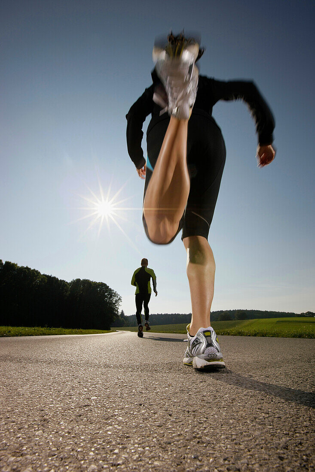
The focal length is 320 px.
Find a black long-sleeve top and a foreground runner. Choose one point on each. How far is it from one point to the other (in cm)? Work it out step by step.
Black long-sleeve top: at (200, 106), depth ≈ 165.9 cm
Foreground runner: at (188, 170), depth ≈ 150.3 cm
Gap across the image ≈ 36.6 cm
Depth gap = 165.9 − 150.3 = 15.6 cm
Distance = √(gap across the image² + depth gap²) = √(36.6² + 15.6²) = 39.8 cm
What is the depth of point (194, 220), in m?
1.63
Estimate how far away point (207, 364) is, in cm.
127.3
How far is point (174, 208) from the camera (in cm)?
137.6
